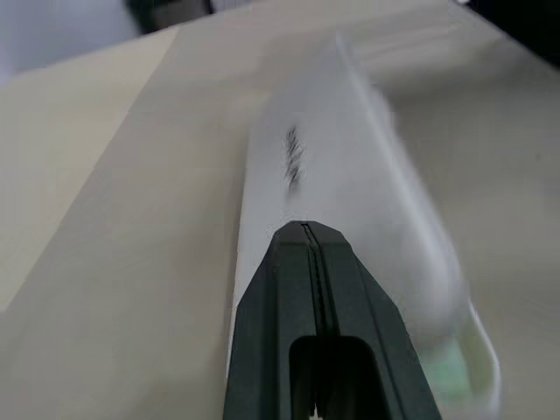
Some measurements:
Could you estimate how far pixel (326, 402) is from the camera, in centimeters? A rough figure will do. 6 centimeters, roughly.
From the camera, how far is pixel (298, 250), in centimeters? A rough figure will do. About 7 centimeters.
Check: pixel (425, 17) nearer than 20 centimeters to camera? Nope
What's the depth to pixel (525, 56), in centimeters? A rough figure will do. About 26 centimeters.
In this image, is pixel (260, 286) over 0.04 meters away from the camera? Yep
